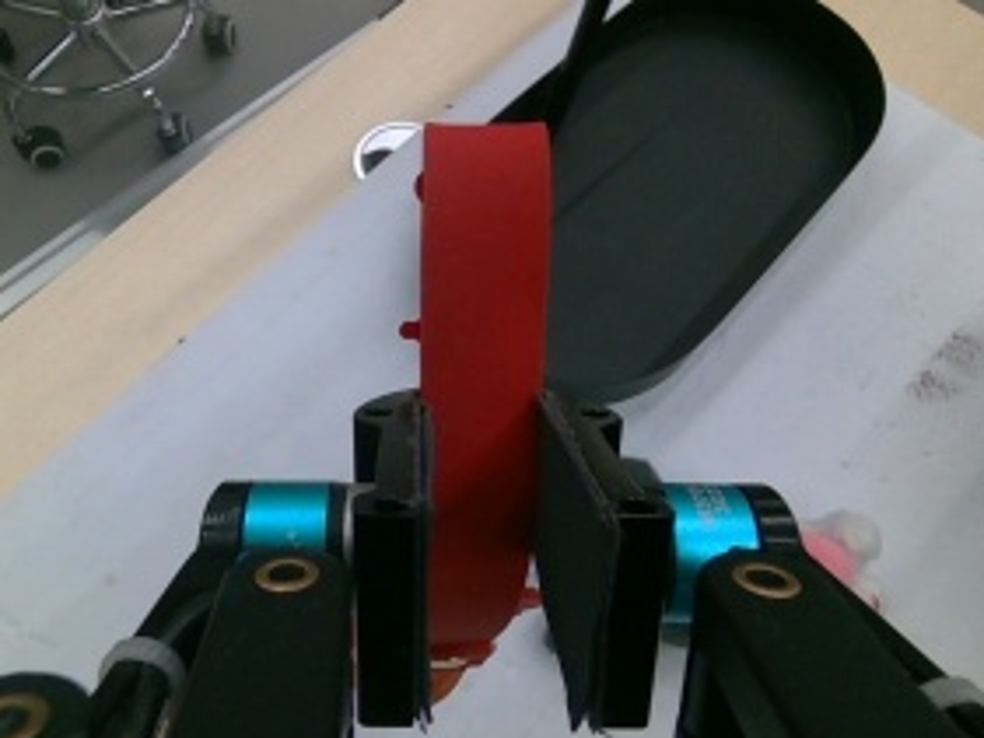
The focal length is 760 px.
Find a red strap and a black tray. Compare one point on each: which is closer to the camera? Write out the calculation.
Red strap: at (484, 180), depth: about 9.3 cm
Black tray: at (709, 99), depth: about 44.1 cm
Compare the depths: 9.3 < 44.1
Closer: red strap
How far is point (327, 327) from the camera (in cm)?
38.2
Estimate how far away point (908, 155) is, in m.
0.432
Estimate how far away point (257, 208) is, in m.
0.429
